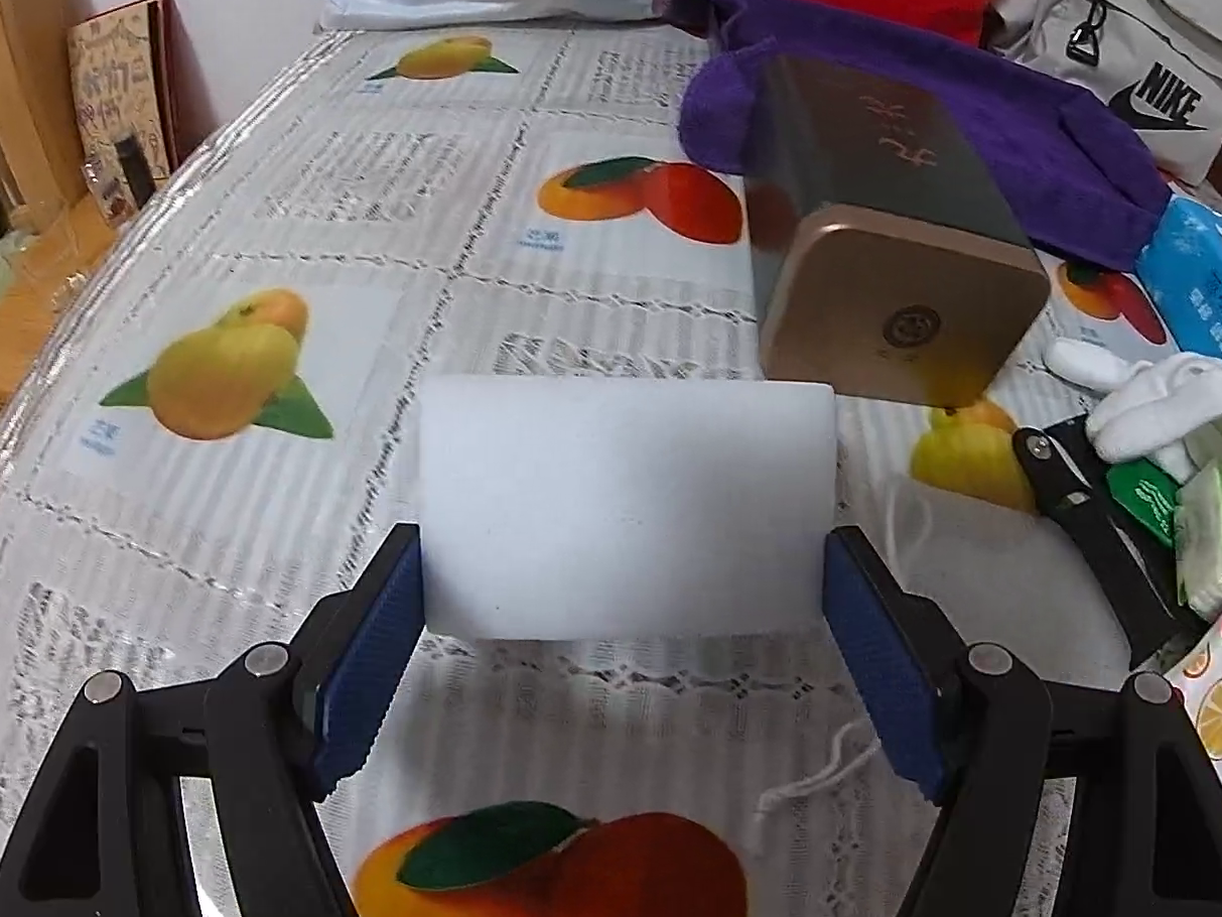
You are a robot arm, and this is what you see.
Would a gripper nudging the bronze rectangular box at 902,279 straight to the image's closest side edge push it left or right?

Right

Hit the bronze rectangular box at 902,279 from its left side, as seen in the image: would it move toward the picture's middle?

No

